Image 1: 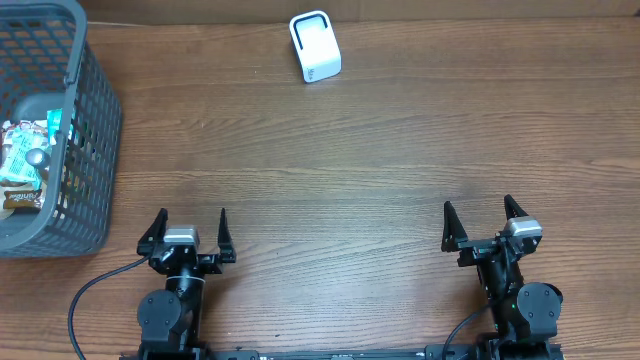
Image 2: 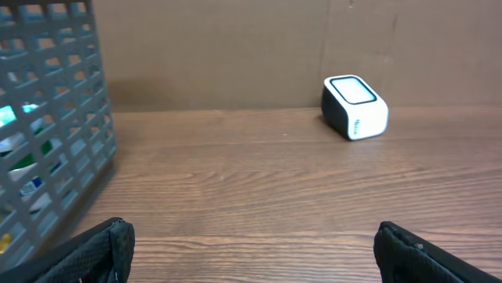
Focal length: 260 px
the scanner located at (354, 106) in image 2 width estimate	125 mm
